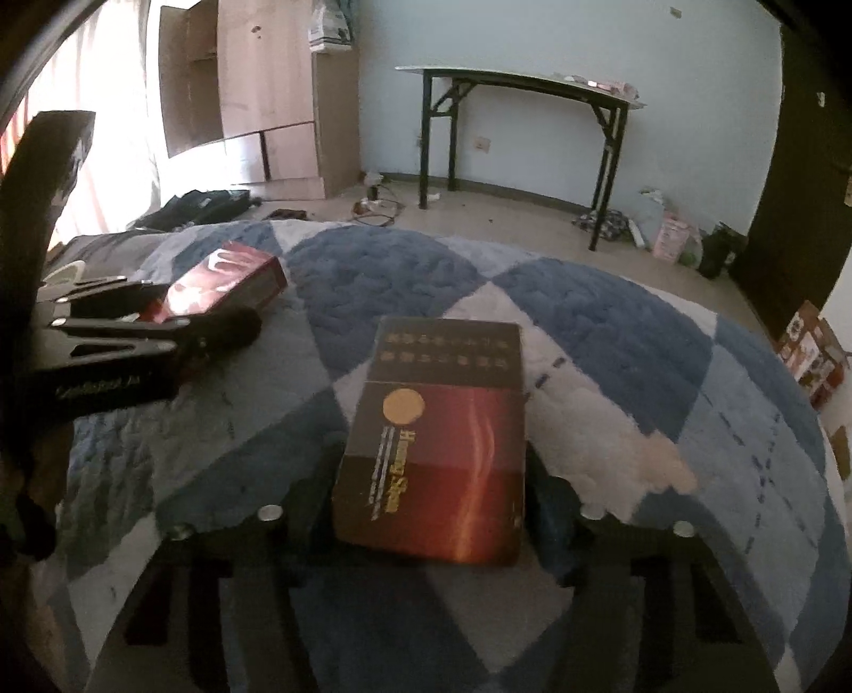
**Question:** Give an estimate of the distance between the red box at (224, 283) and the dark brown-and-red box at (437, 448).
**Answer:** Just about 157 mm.

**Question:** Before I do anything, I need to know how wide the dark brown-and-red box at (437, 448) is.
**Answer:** I'd say 56 mm.

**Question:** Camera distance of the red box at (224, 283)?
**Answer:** It's roughly 164 mm from the lens.

